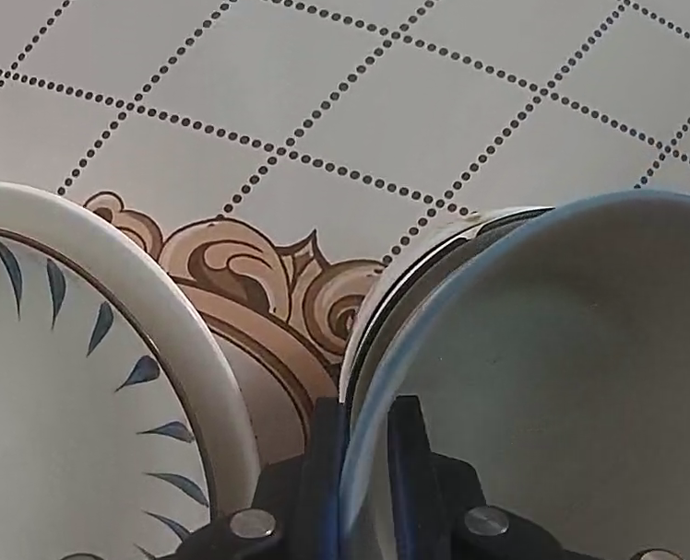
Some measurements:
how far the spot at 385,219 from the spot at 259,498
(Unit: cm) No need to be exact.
14
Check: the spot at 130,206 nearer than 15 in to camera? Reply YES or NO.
YES
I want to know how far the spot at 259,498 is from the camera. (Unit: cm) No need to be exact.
9
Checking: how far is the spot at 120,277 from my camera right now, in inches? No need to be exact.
6
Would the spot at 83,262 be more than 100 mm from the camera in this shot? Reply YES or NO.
YES
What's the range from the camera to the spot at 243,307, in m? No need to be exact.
0.21
